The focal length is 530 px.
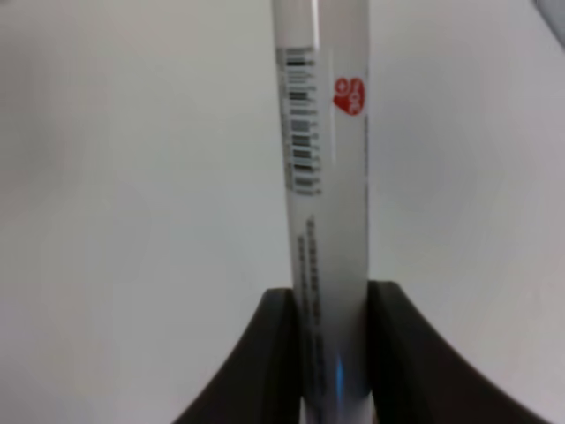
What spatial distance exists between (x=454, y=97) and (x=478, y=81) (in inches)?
0.99

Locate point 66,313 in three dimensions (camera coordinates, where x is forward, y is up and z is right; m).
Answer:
(0.419, -0.076, -0.167)

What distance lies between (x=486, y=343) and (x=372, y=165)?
16.2cm

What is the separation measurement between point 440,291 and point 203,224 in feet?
0.638

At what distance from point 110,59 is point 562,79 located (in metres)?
0.403

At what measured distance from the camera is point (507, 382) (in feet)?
1.240

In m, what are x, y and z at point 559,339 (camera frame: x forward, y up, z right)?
(0.387, -0.089, 0.200)

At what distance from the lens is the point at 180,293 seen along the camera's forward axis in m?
0.420

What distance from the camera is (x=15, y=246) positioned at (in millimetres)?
441

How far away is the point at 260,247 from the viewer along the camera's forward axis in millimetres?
431

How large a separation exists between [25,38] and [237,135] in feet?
0.774

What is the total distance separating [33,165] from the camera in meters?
0.469

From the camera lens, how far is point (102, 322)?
0.414 metres

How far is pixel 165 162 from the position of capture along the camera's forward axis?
18.23 inches

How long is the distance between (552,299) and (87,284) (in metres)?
0.355

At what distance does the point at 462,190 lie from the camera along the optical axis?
16.99 inches

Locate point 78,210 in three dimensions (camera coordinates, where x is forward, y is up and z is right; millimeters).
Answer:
(451, 4, -171)

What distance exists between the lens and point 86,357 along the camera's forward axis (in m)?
0.405
